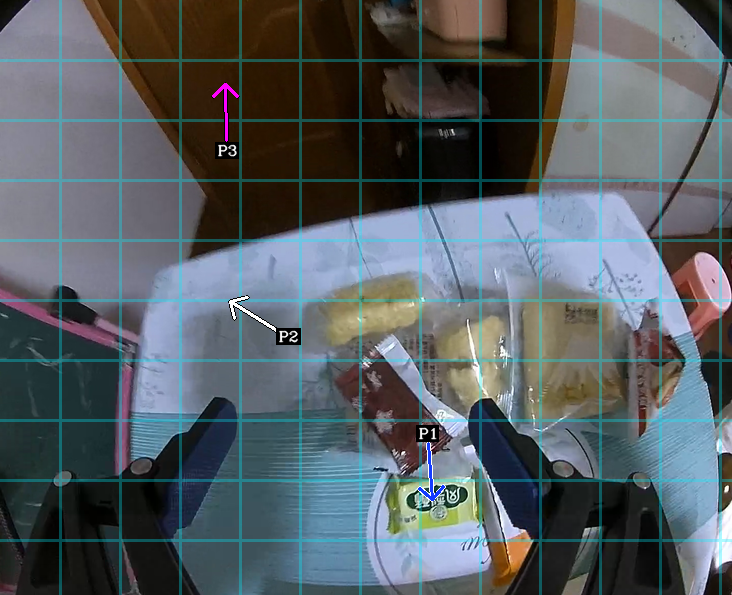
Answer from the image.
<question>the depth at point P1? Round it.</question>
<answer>The camera is 19 centimetres from point P1.</answer>
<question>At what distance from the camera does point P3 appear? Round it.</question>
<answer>It's roughly 93 centimetres from the lens.</answer>
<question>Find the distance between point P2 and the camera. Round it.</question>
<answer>Its depth is about 32 centimetres.</answer>
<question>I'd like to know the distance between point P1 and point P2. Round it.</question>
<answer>Straight line: 27 centimetres.</answer>
